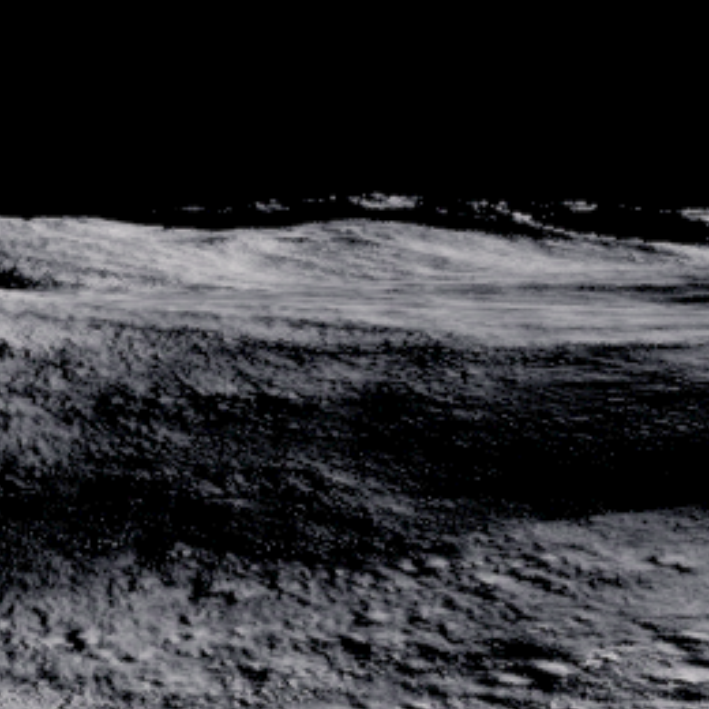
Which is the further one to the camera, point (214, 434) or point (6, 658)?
point (214, 434)

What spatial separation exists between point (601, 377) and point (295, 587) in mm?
38376

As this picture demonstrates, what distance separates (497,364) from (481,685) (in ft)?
177

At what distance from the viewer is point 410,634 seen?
1170 inches

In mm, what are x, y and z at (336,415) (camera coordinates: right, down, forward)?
(-1600, 4742, 63829)

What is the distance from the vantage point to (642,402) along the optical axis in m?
58.7

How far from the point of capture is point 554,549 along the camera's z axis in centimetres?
3775

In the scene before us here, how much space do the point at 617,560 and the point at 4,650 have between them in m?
24.1

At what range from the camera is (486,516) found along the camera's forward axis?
1714 inches

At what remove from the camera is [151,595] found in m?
36.9

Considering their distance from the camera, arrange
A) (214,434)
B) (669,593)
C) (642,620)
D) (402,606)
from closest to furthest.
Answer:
(642,620), (669,593), (402,606), (214,434)

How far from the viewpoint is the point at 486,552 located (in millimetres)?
38468

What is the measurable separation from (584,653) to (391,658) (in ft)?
19.2

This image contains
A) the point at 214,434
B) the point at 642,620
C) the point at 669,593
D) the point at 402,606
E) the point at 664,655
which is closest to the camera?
the point at 664,655

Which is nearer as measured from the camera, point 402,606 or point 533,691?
point 533,691

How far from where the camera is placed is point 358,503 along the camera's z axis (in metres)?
47.1

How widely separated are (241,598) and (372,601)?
18.7ft

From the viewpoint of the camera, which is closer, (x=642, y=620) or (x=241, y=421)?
(x=642, y=620)

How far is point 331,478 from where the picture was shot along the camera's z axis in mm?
51231

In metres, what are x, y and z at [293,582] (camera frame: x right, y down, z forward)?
(-2.79, 9.93, 37.11)

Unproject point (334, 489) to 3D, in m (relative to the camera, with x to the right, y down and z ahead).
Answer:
(-1.39, 7.86, 49.45)

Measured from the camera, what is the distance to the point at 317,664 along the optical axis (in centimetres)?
2783

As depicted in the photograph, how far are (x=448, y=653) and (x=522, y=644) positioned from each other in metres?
2.28
